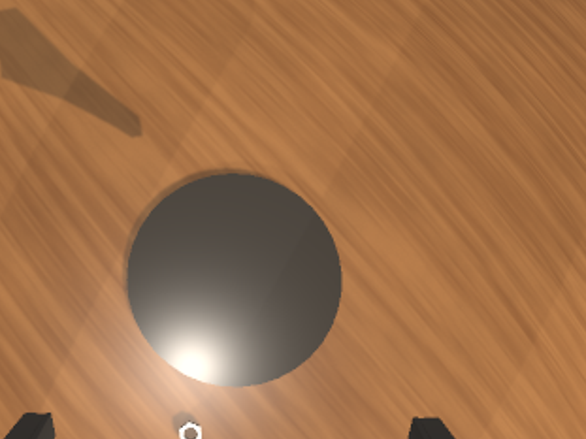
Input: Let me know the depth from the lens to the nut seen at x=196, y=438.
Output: 20.2 cm.
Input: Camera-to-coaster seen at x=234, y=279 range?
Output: 22.6 cm.
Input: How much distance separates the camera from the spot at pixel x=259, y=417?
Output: 21.5 cm.
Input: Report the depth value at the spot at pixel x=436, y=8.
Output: 30.4 cm.
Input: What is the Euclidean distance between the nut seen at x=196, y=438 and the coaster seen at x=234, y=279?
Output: 7.5 cm.
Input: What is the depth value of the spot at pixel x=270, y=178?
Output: 24.7 cm.
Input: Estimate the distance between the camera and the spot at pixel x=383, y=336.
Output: 23.7 cm.
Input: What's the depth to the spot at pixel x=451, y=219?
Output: 26.2 cm.
